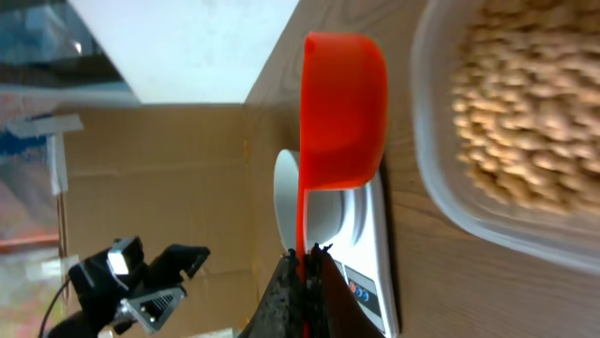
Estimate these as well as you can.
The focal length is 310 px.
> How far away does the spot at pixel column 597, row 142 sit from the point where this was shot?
10.4 centimetres
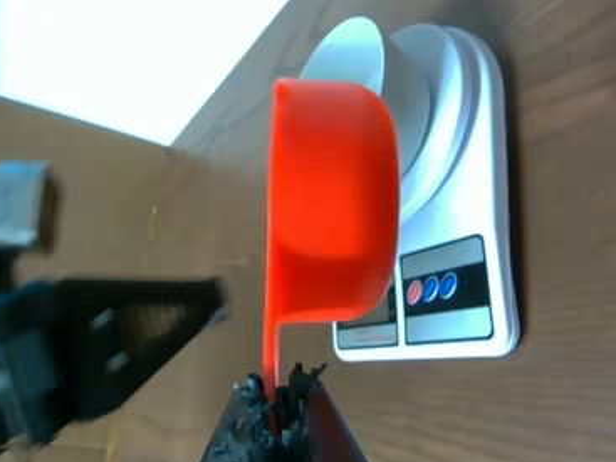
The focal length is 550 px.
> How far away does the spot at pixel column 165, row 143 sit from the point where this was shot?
114.3 centimetres
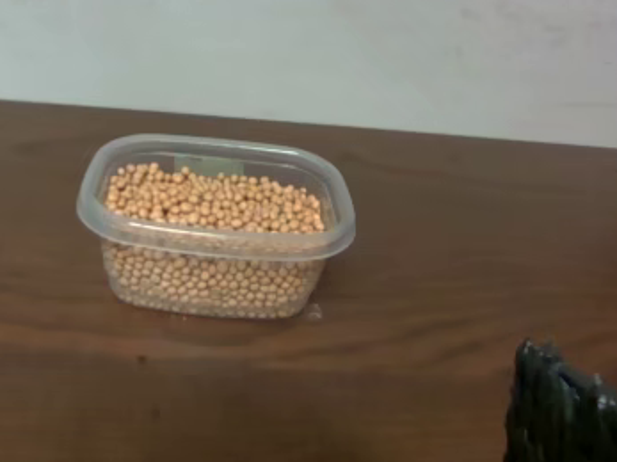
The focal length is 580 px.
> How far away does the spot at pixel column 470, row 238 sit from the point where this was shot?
47.8 centimetres
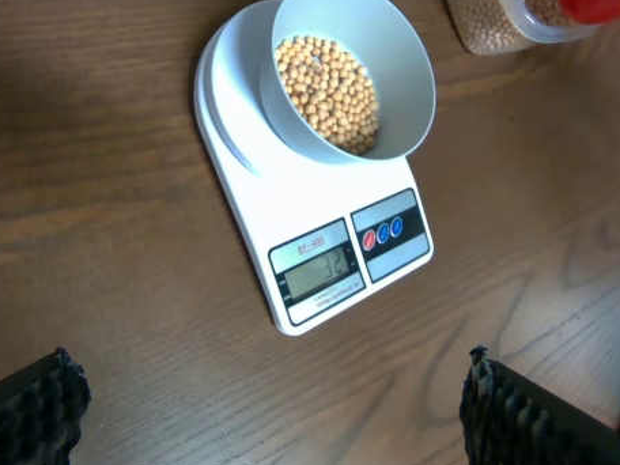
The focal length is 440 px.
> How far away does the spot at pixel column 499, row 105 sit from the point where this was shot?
47.4 centimetres
